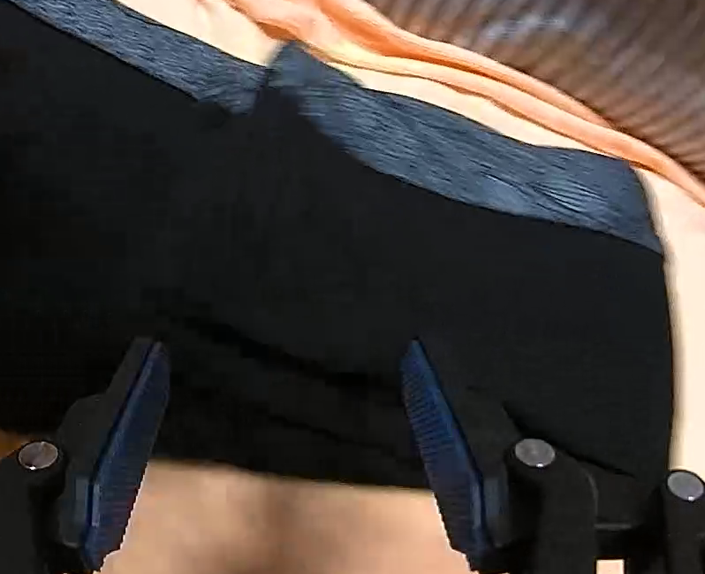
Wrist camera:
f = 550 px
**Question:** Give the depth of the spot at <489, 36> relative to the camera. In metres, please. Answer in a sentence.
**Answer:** Seen from the camera, the spot at <489, 36> lies at a depth of 0.282 m.

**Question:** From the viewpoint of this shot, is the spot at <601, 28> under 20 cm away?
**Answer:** nope

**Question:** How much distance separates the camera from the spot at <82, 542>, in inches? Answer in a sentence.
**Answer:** In this image, the depth of the spot at <82, 542> is roughly 2.6 in.

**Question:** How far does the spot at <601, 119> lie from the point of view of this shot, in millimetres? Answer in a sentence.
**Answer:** The range from the camera to the spot at <601, 119> is 307 mm.

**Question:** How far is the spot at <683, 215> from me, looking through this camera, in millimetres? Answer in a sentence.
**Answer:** The depth of the spot at <683, 215> is 313 mm.

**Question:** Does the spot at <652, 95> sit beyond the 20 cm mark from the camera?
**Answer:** yep

